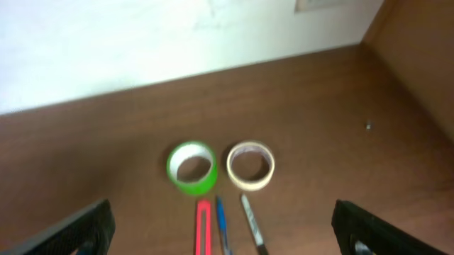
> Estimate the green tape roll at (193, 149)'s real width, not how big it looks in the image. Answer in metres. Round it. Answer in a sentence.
The green tape roll at (193, 149) measures 0.10m across.
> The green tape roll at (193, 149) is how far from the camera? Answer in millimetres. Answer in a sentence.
In camera coordinates, the green tape roll at (193, 149) has a depth of 453mm.
